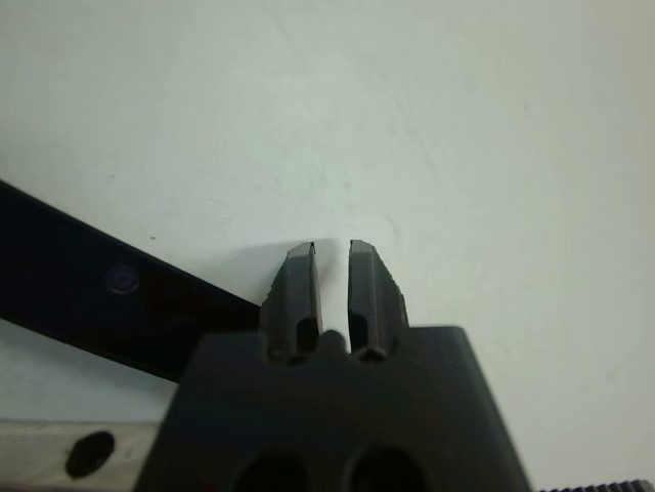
Checking: how far is the point at (13,74) from my camera right now? In centimeters, please. Format: JSON
=> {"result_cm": 7.8}
Depth of the point at (587,235) from the viewer? In centimeters, please. Format: JSON
=> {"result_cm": 22.0}
So how far away from us is the point at (373,34) in this picture? In centimeters, please. Format: JSON
=> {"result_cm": 13.3}
What's the camera depth reading for the point at (241,66)? In centimeters, please. Format: JSON
=> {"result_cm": 10.7}
